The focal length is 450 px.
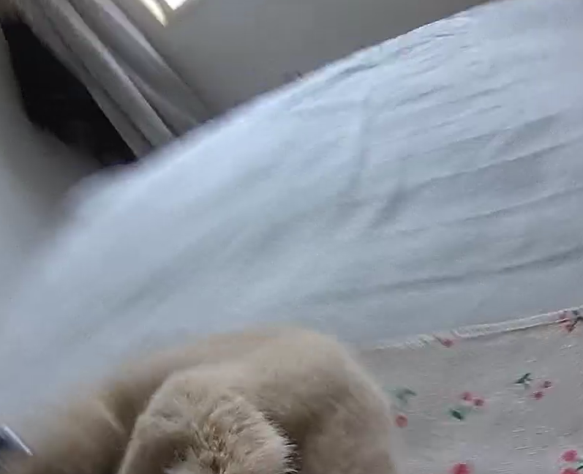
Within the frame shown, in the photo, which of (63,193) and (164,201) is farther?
(63,193)

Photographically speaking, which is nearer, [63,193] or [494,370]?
[494,370]

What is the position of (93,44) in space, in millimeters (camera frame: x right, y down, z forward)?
(-809, -898, 1745)

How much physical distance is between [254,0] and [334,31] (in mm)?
372

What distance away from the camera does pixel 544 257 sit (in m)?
0.187

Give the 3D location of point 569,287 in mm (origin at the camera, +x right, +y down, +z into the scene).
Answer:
(118, 13, 165)

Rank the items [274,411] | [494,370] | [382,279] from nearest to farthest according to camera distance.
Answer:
[274,411] → [494,370] → [382,279]

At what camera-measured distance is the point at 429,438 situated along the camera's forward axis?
14.2 cm

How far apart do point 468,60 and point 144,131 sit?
65.06 inches

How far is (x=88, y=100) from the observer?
1.860m

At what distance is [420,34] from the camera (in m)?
0.807

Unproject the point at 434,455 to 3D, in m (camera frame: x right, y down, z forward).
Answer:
(0.051, 0.070, 0.135)

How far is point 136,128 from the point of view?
1.918 m

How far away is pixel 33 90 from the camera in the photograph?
72.58 inches

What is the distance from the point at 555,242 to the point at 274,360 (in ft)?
0.496

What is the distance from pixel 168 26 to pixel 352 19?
83.0cm

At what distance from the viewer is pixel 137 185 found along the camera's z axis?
3.282 ft

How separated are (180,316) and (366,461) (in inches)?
9.57

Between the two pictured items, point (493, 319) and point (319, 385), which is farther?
point (493, 319)

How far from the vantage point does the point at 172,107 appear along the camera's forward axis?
196.7 centimetres

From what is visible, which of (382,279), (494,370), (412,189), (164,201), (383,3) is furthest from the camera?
(383,3)

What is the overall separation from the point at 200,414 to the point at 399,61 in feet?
2.268

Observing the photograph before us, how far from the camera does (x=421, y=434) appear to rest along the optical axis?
0.477 ft
